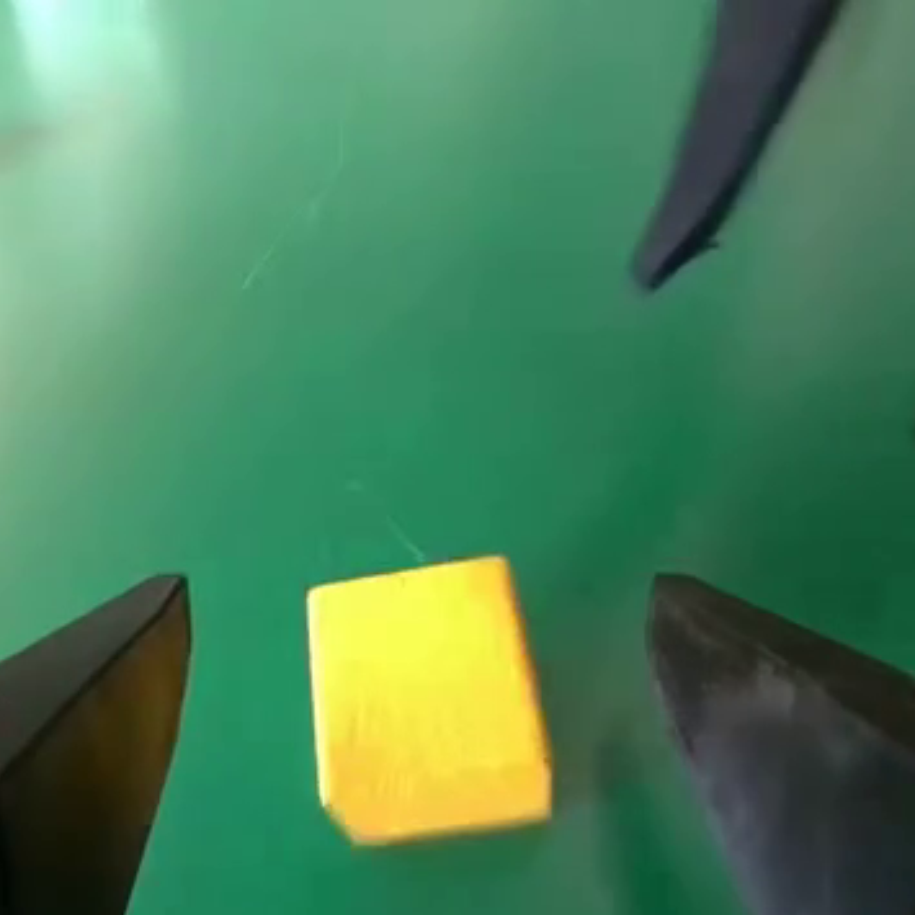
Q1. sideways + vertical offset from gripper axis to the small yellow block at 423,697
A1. Left by 0.001 m, down by 0.008 m.

